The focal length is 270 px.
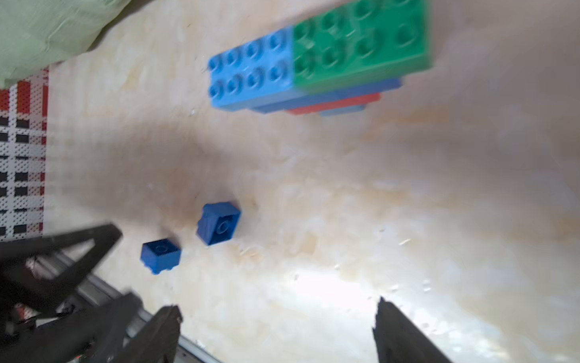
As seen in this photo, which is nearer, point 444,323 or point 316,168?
point 444,323

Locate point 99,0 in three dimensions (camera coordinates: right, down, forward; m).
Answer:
(-0.181, -0.160, 0.237)

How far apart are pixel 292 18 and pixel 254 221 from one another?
174 millimetres

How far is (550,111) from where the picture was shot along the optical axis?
151mm

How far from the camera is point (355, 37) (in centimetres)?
12.3

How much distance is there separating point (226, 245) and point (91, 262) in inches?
4.67

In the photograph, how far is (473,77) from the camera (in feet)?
0.549

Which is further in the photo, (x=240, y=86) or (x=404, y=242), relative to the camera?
(x=404, y=242)

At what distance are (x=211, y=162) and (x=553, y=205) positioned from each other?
0.866 feet

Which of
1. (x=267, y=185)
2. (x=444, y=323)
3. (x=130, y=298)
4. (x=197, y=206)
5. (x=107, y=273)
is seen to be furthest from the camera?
(x=107, y=273)

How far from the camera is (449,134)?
175mm

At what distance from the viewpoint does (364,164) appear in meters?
0.202

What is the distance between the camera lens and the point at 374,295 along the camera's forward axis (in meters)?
0.200

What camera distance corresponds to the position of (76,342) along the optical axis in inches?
5.13

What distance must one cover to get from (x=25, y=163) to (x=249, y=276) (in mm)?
643

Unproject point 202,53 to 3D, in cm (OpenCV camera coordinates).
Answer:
(-10.0, -13.5, 29.1)

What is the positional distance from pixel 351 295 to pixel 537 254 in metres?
0.112

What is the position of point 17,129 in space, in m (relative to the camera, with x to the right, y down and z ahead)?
(-0.600, -0.107, 0.544)

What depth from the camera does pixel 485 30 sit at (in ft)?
0.538

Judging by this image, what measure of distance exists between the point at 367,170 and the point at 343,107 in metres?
0.049

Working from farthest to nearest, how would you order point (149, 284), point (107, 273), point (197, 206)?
point (107, 273) > point (149, 284) > point (197, 206)

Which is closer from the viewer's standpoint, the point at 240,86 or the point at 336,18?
the point at 336,18

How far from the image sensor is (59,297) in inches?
7.15
